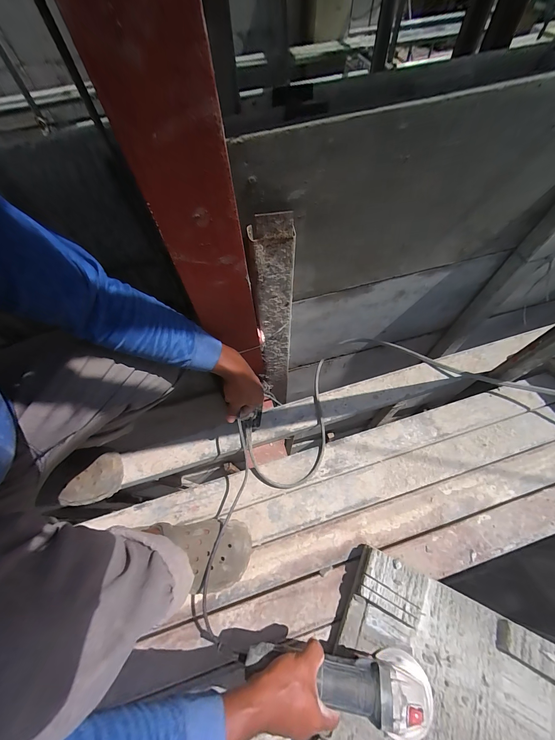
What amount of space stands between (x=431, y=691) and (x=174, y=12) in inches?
35.58

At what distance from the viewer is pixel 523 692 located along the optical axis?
1.502 feet

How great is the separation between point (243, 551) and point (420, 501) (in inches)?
15.31

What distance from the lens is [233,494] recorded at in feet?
2.096

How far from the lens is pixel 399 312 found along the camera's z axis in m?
0.861

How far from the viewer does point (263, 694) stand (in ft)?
1.195

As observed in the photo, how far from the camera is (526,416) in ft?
2.293

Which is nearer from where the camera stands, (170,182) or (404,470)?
(170,182)

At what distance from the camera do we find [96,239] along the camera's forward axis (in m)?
0.547

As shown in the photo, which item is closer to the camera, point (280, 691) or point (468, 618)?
point (280, 691)

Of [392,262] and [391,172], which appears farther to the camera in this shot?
[392,262]

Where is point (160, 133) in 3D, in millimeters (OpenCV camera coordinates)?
(-116, -233, 280)

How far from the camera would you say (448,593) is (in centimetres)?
52.7

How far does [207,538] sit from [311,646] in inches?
9.43

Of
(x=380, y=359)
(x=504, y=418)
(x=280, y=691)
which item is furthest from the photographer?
(x=380, y=359)

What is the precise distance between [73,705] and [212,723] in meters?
0.270

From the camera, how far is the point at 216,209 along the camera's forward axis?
0.355m

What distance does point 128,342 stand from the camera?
42.3 cm

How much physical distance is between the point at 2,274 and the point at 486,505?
0.881 metres

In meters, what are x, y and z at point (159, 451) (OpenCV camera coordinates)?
(-0.289, 0.201, 0.695)

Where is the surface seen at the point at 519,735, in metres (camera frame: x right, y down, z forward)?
(0.376, 0.568, 0.440)

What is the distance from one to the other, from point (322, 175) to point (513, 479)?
0.738 metres

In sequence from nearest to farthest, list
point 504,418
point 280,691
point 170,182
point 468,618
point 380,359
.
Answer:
point 170,182
point 280,691
point 468,618
point 504,418
point 380,359
